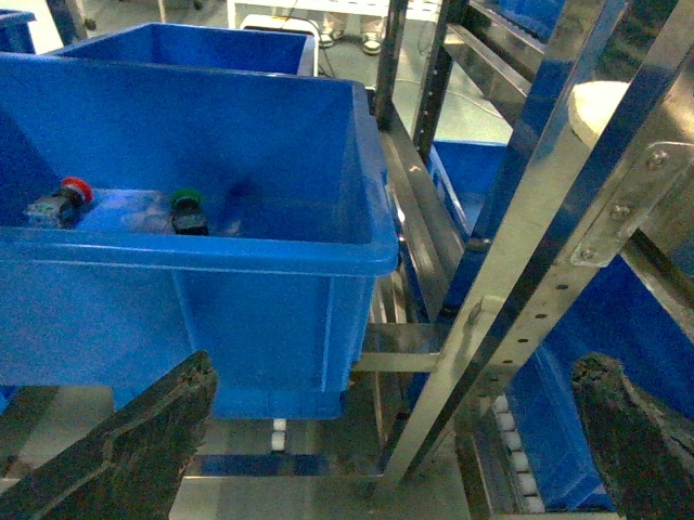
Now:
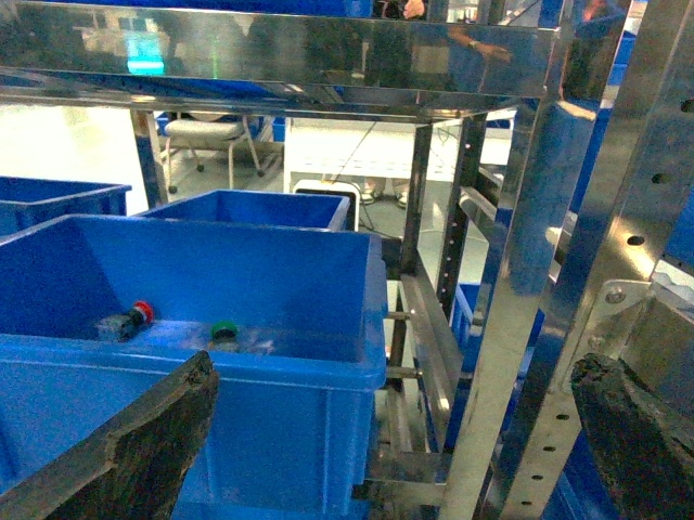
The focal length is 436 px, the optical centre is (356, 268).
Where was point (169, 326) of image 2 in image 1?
[118, 196]
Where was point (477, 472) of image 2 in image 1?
[473, 342]
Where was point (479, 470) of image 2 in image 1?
[476, 340]
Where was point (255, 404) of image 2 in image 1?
[244, 293]
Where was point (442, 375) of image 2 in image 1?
[427, 240]
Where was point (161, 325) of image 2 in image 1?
[107, 195]
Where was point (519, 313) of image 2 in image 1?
[554, 183]
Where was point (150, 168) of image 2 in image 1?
out of view
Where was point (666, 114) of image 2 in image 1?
out of view
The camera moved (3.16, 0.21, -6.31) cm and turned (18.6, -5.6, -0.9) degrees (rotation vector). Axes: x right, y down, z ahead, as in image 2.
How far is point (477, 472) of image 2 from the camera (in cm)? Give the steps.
In image 1: (473, 342)
Lens distortion: small
Corrected for the turn = (473, 342) rotated by (-18.6, 5.6, 0.9) degrees = (535, 511)
Disparity in x = 535 - 477 = 58 px
Pixels from centre = 535 - 356 = 179 px
Depth = (focal length * move right - pixels from centre * move ahead) / disparity = (436 * 3.16 - 179 * (-6.31)) / 58 = (1377.76 - (-1129.49)) / 58 = 2507.25 / 58 = 43.2 cm
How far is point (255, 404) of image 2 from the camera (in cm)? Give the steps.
In image 1: (244, 293)
Lens distortion: small
Corrected for the turn = (244, 293) rotated by (-18.6, 5.6, 0.9) degrees = (281, 439)
Disparity in y = 439 - 404 = 35 px
Pixels from centre = 439 - 268 = 171 px
Depth = (focal length * move down - pixels from centre * move ahead) / disparity = (436 * 0.21 - 171 * (-6.31)) / 35 = (91.56 - (-1079.01)) / 35 = 1170.57 / 35 = 33.4 cm
